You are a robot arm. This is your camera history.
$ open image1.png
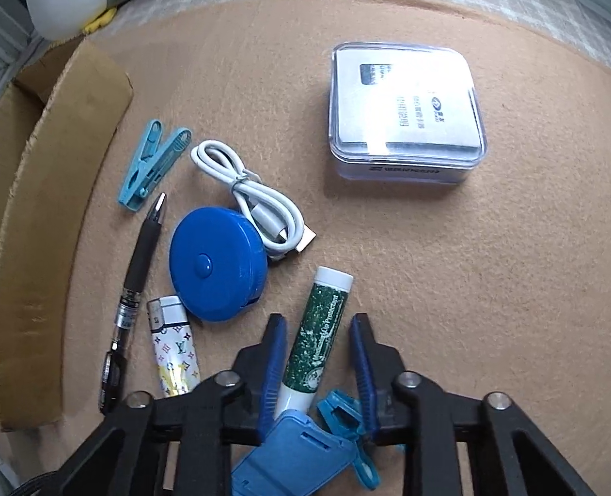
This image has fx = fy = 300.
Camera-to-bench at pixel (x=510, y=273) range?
11.9 cm
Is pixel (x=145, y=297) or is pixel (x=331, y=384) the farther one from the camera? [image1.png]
Pixel (x=145, y=297)
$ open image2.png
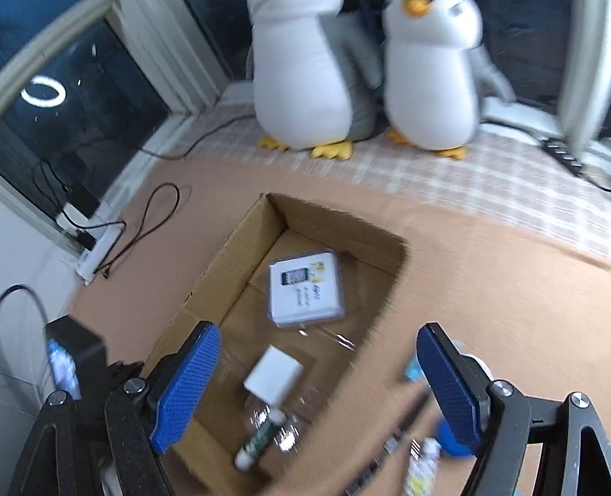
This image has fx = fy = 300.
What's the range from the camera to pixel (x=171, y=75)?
51.4 cm
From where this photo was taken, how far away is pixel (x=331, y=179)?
37.8 cm
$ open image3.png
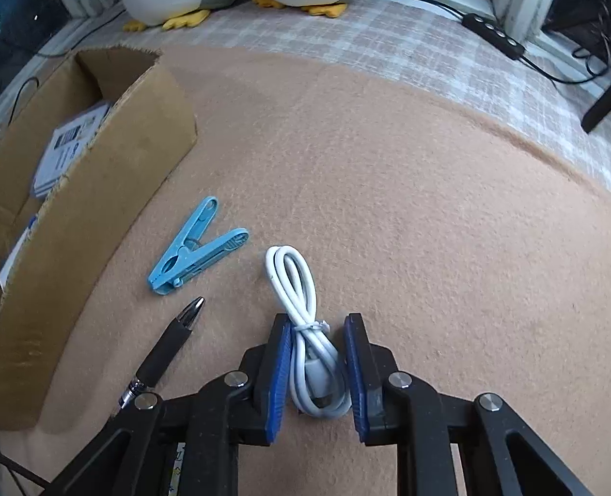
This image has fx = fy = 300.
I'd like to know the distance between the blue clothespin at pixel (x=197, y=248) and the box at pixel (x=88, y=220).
6.1 cm
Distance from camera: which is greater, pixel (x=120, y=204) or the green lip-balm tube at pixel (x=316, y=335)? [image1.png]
Pixel (x=120, y=204)
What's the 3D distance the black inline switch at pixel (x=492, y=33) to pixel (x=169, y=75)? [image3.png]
27.8 cm
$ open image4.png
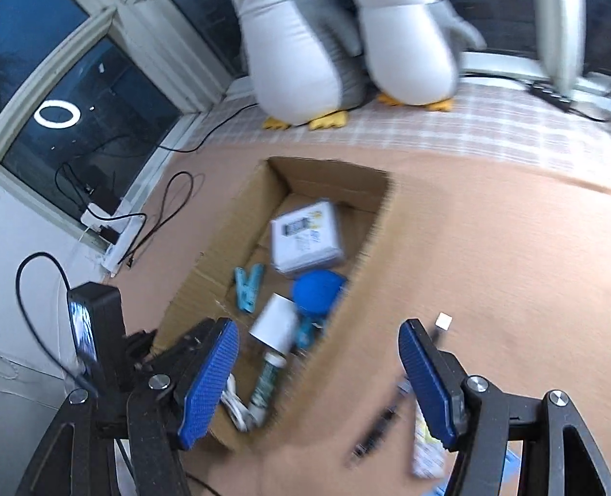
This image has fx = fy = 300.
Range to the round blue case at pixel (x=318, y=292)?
26.2 cm
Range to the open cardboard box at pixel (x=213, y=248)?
31.7 cm
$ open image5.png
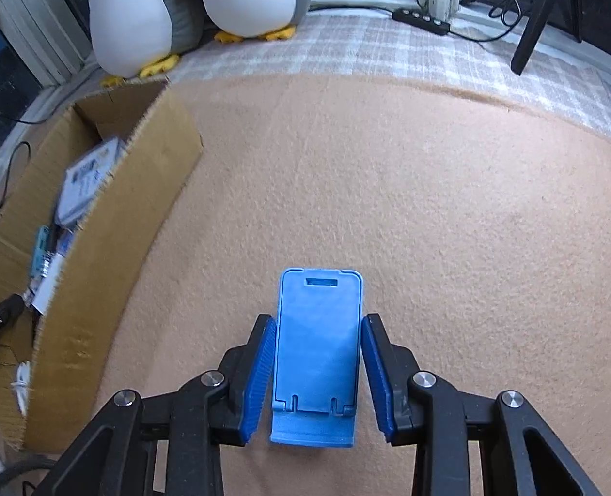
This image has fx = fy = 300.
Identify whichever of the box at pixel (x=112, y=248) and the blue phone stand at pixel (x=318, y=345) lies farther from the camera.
The box
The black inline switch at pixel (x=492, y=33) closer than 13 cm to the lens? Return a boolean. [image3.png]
False
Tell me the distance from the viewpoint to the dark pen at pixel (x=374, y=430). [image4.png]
20.9 cm
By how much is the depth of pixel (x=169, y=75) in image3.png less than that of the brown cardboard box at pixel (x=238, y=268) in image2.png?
19.4 cm
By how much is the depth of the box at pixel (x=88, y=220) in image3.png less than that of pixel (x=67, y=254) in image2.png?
32.3 cm
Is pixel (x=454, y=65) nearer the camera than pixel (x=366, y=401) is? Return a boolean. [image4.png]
False
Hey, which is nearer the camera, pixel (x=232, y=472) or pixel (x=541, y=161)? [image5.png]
Pixel (x=232, y=472)
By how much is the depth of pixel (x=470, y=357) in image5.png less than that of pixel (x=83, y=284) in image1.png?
2.7 cm
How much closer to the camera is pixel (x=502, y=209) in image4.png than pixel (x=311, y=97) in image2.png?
9.3 cm
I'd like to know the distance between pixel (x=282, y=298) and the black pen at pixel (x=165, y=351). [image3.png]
6.5 cm
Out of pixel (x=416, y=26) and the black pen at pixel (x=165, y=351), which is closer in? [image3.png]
The black pen at pixel (x=165, y=351)
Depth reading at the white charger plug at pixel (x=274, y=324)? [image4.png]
26.6 cm
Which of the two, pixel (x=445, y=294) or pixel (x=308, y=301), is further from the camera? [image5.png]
Pixel (x=445, y=294)
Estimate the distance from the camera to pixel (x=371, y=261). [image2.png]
29.1 cm
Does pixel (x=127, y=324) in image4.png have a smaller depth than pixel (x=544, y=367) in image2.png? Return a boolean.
False
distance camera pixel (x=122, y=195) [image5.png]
14.3 cm
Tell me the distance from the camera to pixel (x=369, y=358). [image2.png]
25.7 cm
